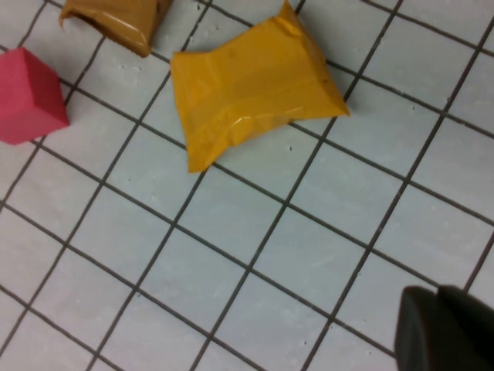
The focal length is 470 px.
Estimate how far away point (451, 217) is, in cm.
23.8
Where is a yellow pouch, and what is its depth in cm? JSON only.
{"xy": [250, 93], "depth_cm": 23.7}
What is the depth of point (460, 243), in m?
0.23
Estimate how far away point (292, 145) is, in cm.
25.6
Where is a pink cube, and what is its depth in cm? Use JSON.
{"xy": [30, 97], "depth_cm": 24.6}
